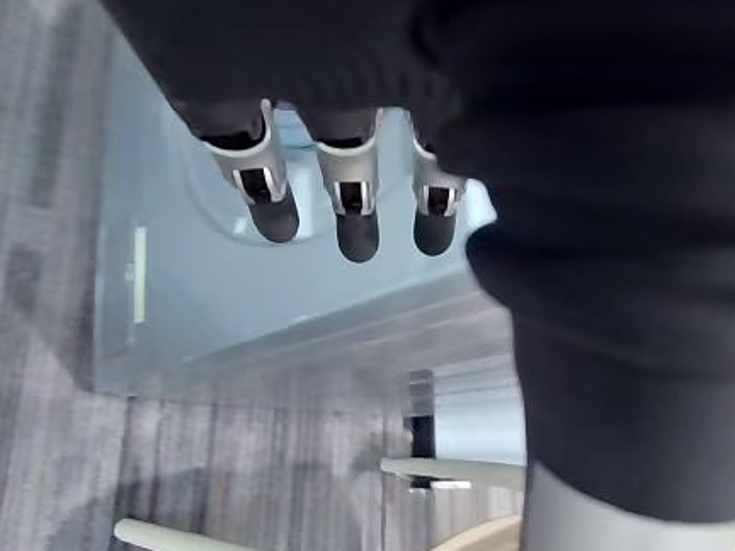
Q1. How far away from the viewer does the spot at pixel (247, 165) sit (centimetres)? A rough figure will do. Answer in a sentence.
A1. From the viewpoint of this photo, the spot at pixel (247, 165) is 14 cm away.

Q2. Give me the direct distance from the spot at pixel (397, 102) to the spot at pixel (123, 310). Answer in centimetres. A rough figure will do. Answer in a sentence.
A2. The spot at pixel (397, 102) and the spot at pixel (123, 310) sit about 50 cm from each other.

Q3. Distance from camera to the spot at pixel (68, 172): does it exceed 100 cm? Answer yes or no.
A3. no

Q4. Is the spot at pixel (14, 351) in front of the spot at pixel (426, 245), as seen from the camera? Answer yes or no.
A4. no

